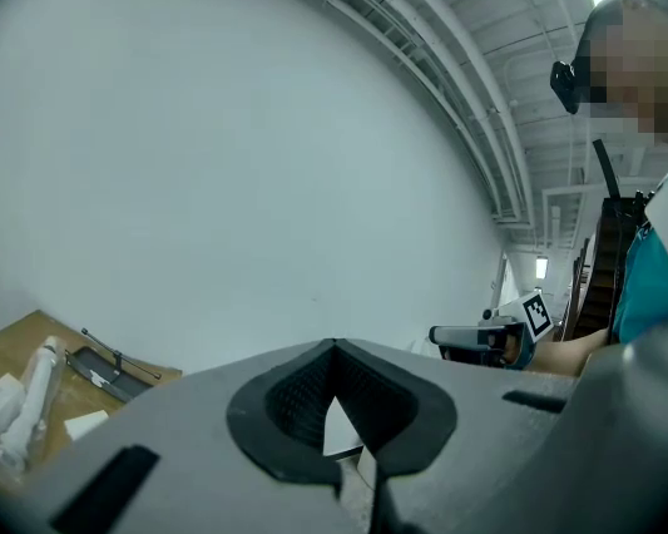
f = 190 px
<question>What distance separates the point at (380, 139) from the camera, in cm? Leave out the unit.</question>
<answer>84</answer>
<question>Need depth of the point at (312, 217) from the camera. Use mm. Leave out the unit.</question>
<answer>709</answer>
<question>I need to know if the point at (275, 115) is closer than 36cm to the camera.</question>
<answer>nope</answer>
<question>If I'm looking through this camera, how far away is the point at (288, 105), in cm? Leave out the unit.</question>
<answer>58</answer>
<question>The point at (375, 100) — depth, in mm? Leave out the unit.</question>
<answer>794</answer>
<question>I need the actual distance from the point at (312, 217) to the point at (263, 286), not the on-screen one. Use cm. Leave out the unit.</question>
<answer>32</answer>
